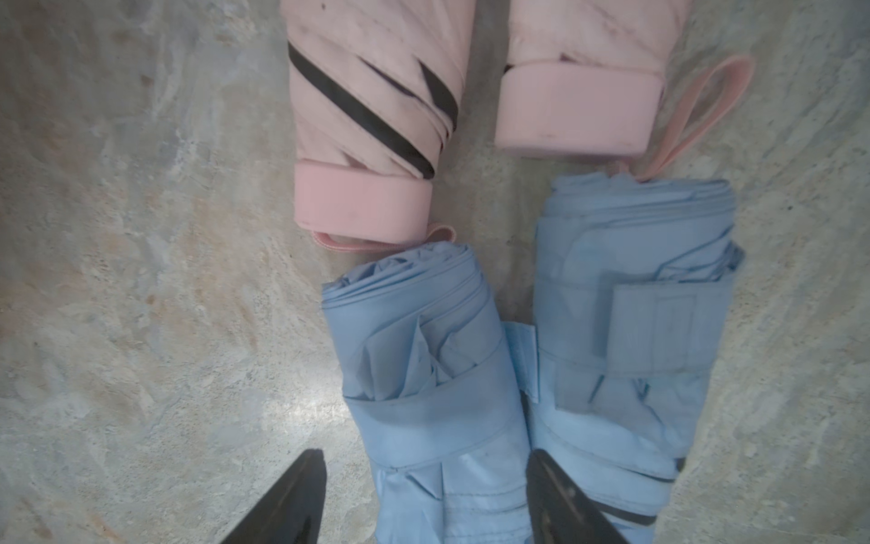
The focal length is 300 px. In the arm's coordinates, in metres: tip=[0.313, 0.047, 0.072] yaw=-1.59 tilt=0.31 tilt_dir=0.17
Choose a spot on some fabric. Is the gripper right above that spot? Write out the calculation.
Fabric: pixel (412, 316)
Where the gripper would land: (428, 419)
Gap right in the picture ≈ -0.006 m
Gap up in the picture ≈ 0.038 m
Picture right, in the arm's axes = (cos(yaw), sin(yaw)) = (cos(-1.59), sin(-1.59)) = (-0.019, -1.000)
Picture up, in the arm's axes = (-sin(yaw), cos(yaw)) = (1.000, -0.019)
Move = gap right × picture right + gap up × picture up = -0.006 × (-0.019, -1.000) + 0.038 × (1.000, -0.019) = (0.038, 0.005) m
New position = tip + move = (0.313, 0.047) + (0.038, 0.005) = (0.351, 0.052) m
Distance to move = √(0.038² + 0.005²) = 0.038 m
Lined up (within 0.02 m)? 0.038 ≥ 0.02, so no
